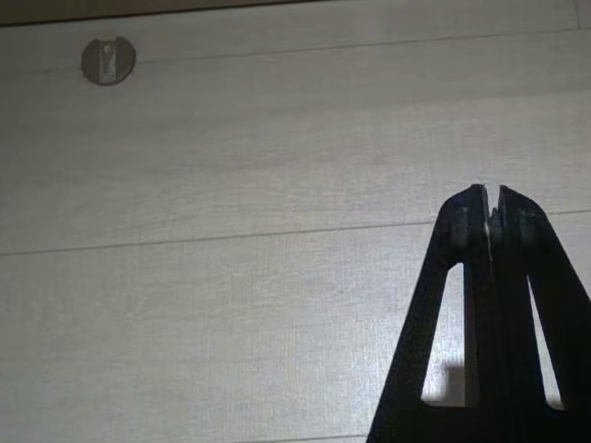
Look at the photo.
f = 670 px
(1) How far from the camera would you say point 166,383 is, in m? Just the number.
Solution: 0.658
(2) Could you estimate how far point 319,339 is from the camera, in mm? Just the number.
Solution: 634
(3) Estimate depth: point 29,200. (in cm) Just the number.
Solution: 73.9
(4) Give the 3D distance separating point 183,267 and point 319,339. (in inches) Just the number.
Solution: 6.0
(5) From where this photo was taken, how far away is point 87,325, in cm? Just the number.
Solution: 69.2
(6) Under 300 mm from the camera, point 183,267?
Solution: No
